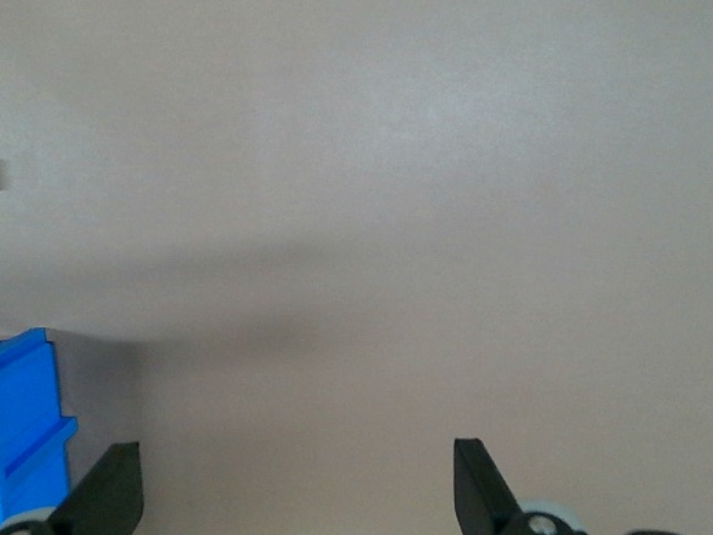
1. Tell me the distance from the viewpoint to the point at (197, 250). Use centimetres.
61.1 cm.
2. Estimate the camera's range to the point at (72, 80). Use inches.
22.7 in.
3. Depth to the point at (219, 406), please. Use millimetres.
646 mm.
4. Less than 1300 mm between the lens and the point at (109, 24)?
Yes.
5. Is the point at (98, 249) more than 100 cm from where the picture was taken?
No.
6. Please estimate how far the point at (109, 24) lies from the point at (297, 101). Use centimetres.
22.4 cm.
